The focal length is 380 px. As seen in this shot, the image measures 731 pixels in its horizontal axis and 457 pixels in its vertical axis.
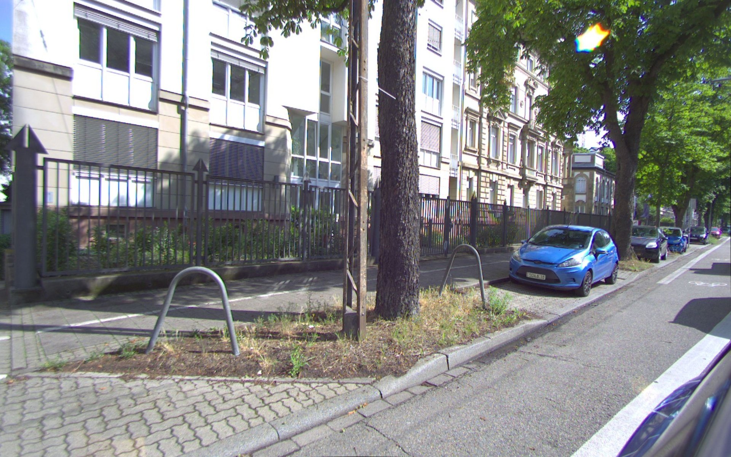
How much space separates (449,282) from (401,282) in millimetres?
1138

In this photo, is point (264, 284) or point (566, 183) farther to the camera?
point (566, 183)

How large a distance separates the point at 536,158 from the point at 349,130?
32211 millimetres

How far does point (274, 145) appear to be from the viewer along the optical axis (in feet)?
48.8

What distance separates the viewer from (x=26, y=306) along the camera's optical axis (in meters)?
5.25

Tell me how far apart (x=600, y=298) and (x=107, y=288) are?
932 cm

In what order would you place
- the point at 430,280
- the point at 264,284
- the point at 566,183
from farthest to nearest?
the point at 566,183, the point at 430,280, the point at 264,284

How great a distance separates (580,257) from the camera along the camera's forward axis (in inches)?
322

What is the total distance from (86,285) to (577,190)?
51.1 metres

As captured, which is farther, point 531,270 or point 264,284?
point 531,270

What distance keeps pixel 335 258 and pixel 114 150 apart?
7.48 m

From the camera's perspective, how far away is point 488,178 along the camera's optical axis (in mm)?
26665

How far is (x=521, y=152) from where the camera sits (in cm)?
3079

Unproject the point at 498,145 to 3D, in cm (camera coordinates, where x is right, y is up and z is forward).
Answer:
(1020, 556, 2784)

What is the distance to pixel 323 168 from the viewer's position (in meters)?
20.2

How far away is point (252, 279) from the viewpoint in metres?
7.59

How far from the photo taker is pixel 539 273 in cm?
821

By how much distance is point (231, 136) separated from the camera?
13.6 m

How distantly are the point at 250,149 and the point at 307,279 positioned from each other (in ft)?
26.6

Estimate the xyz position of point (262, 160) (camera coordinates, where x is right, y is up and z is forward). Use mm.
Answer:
(-3792, 2377, 14629)

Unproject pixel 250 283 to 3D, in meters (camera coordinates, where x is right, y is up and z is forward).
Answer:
(-2.09, -1.08, 7.15)

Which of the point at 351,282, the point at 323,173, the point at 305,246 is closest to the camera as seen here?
the point at 351,282

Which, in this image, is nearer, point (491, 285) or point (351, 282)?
point (351, 282)
